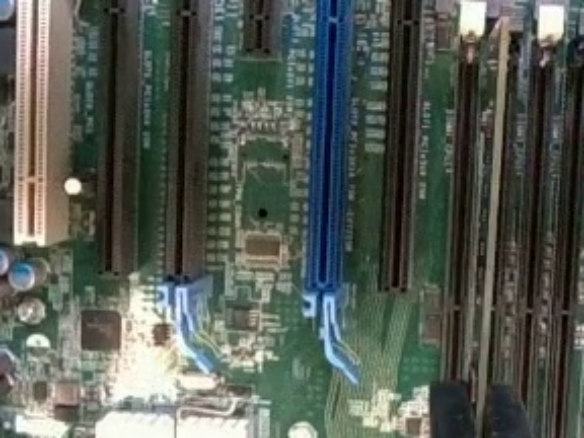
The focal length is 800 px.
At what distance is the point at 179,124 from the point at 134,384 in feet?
0.27

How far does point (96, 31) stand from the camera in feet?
0.79

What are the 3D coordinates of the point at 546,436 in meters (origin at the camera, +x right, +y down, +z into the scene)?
(0.074, 0.063, 0.226)

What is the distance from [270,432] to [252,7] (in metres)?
0.12

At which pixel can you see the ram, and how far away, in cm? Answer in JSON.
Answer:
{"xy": [495, 197], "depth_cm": 22.0}

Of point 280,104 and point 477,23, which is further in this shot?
point 280,104

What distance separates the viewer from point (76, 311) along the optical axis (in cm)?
25.3

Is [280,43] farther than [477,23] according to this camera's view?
Yes

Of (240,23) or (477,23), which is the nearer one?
(477,23)

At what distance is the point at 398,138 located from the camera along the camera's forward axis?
0.729ft

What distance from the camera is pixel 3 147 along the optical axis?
250mm

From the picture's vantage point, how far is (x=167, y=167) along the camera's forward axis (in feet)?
0.77

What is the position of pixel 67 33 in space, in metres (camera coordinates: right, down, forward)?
(-0.064, -0.054, 0.239)

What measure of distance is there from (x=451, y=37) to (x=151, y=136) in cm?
9.3

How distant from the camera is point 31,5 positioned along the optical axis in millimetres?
229

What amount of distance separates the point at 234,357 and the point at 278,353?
1.4cm

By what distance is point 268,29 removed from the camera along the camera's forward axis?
22.2cm

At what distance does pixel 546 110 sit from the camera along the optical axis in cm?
21.7
